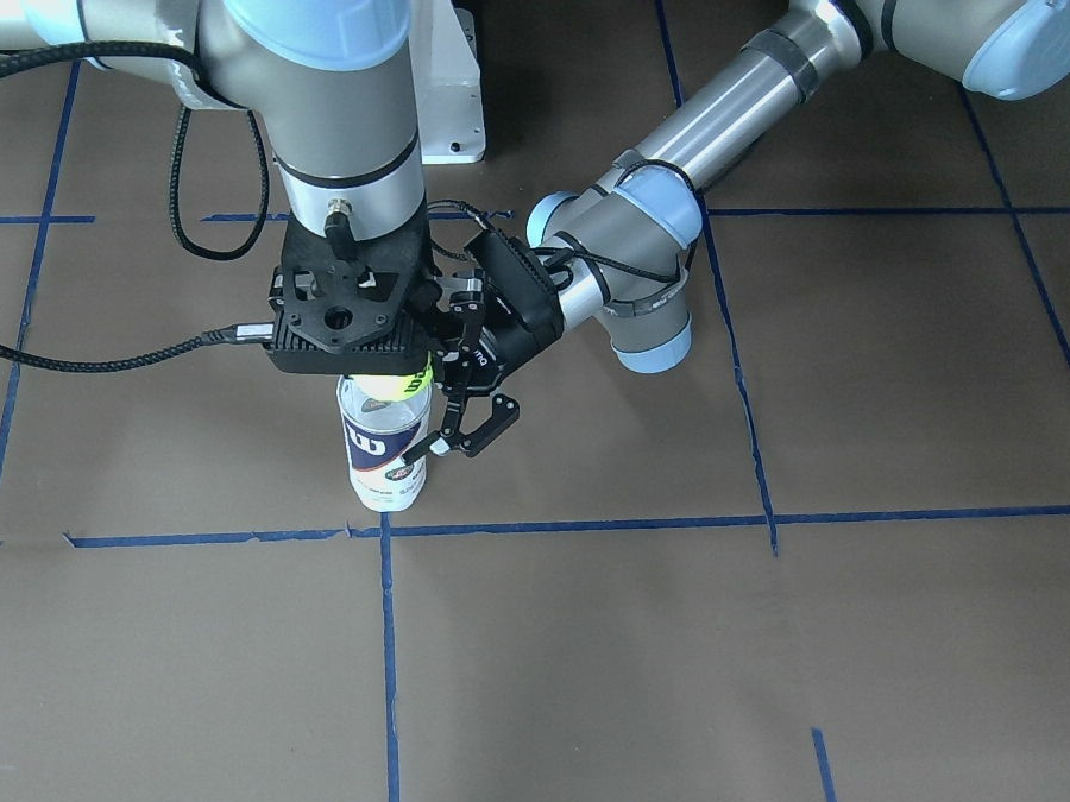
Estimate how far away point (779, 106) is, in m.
0.803
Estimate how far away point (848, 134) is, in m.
1.082
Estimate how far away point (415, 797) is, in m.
0.731
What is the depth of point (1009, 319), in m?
0.972
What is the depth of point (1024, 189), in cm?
106.6
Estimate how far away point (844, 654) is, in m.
0.807
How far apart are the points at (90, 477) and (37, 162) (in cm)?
43.3
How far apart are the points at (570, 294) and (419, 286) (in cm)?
21.4
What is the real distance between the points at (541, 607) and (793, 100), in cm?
55.8
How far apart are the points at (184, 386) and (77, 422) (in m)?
0.116
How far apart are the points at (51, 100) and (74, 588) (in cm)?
64.3
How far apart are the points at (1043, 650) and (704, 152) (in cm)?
59.7
